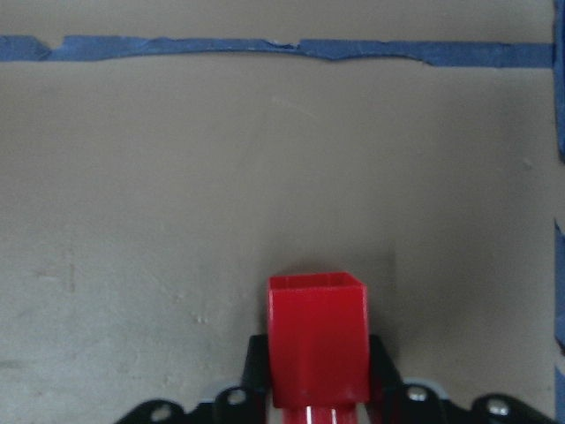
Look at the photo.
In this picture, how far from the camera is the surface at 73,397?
The depth is 15.8 centimeters.
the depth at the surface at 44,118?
It's roughly 15.8 centimeters from the lens.
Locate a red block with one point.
318,340
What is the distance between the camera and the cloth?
No cloth in view, so I can't say.
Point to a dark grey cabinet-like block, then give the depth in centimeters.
There isn't a dark grey cabinet-like block in this view.
